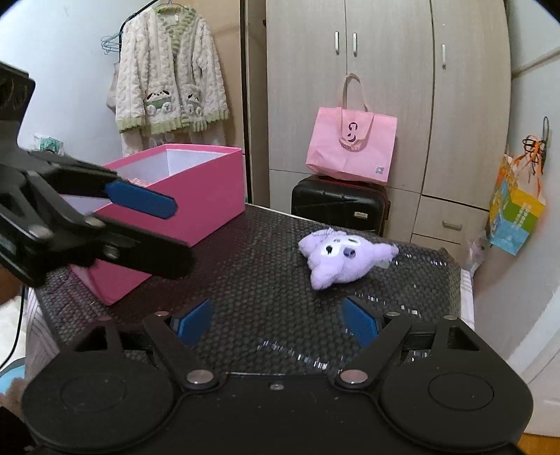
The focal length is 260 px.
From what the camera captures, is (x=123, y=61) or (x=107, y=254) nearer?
(x=107, y=254)

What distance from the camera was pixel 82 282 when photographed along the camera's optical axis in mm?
278

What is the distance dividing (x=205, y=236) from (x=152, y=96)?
0.886 metres

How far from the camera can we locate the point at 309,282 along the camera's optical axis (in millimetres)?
293

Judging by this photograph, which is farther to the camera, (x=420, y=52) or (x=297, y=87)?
(x=297, y=87)

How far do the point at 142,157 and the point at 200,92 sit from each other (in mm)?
843

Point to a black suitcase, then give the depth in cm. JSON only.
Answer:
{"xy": [340, 207], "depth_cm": 89.7}

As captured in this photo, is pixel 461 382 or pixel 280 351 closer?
pixel 461 382

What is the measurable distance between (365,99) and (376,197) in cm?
39.8

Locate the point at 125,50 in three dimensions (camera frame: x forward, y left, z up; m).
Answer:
(0.720, 0.624, 0.795)

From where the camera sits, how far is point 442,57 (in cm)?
63.5

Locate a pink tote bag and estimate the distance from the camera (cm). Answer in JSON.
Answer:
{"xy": [350, 144], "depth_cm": 87.1}

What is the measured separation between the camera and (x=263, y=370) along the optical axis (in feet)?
0.643

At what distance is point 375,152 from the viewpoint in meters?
0.836

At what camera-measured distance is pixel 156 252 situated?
102mm

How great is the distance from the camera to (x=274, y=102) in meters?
1.020

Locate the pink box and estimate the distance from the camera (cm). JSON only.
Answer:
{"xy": [196, 207], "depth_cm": 34.0}

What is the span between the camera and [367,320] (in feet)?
0.333

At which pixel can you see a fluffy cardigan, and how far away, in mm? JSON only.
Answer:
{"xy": [168, 81], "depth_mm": 894}

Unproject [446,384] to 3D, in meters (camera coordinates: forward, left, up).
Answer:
(0.043, -0.038, -0.032)

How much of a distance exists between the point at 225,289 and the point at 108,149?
61.97 inches

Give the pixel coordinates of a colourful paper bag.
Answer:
[518,217]
